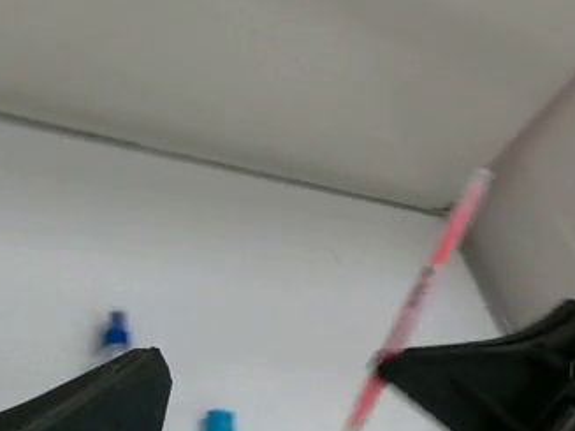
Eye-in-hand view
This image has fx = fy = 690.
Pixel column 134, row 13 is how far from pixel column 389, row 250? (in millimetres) 433 mm.
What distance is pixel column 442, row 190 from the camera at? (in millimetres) 1067 mm.
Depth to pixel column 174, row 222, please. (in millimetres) 759 mm.
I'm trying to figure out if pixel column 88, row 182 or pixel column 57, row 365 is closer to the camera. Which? Pixel column 57, row 365.
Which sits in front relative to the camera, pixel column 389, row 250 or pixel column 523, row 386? Pixel column 523, row 386.
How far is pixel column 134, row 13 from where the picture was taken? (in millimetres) 707 mm.
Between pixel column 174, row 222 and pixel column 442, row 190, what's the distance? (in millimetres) 475 mm.
